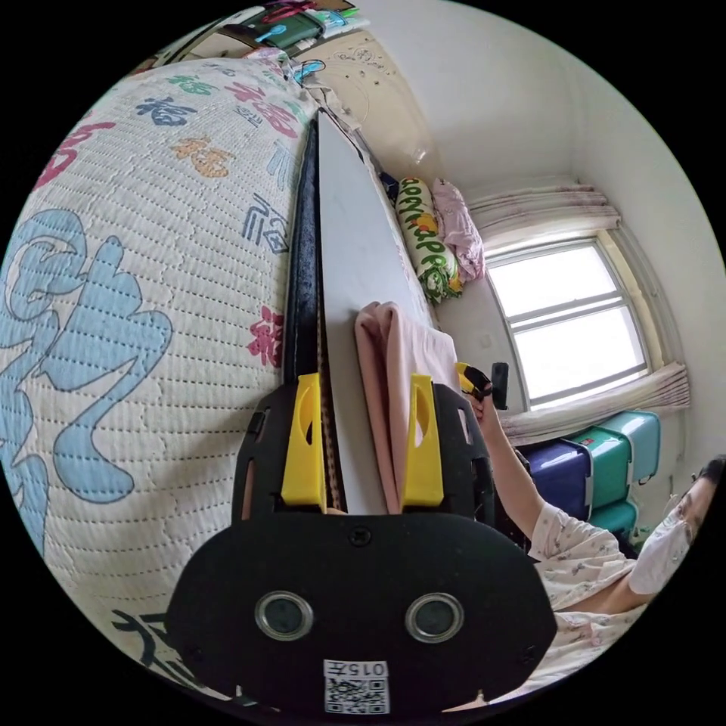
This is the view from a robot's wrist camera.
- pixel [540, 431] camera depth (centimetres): 128
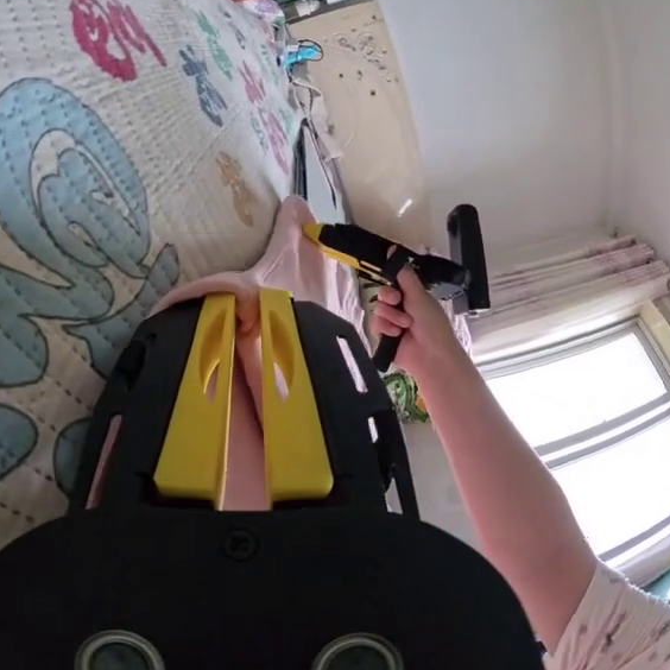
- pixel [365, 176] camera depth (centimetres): 231
